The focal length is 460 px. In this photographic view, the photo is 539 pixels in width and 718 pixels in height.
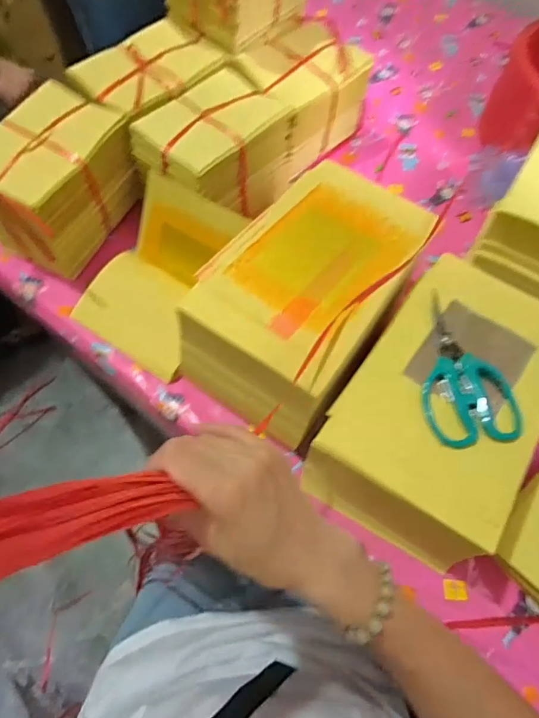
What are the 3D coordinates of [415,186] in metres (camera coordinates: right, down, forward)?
(0.216, -0.255, 0.681)

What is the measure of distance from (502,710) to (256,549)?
202mm

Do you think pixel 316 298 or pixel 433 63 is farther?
pixel 433 63

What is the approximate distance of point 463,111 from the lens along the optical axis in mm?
748

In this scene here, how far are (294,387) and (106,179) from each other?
36.1 centimetres

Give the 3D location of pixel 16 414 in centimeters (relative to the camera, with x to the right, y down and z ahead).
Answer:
(-68.3, 15.0, 124.5)

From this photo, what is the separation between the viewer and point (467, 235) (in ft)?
2.100

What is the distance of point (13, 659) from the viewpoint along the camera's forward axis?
3.454ft

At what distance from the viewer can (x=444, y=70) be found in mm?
797

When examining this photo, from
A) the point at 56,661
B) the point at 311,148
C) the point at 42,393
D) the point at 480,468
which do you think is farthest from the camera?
the point at 42,393

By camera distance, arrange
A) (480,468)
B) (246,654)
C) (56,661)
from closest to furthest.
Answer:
(480,468) → (246,654) → (56,661)

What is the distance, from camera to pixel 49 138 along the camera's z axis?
0.523m

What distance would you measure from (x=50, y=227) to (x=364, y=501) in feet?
1.467

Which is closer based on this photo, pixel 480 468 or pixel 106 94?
pixel 480 468

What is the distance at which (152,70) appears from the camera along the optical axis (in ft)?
1.849

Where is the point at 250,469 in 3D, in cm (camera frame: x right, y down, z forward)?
(-1.1, 6.6, 27.5)

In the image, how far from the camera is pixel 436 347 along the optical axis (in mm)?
440

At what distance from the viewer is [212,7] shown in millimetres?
562

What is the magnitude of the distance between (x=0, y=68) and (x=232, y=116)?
0.469m

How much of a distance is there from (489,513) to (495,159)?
21.10 inches

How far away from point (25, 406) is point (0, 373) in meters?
0.110

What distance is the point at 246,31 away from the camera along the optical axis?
22.98 inches
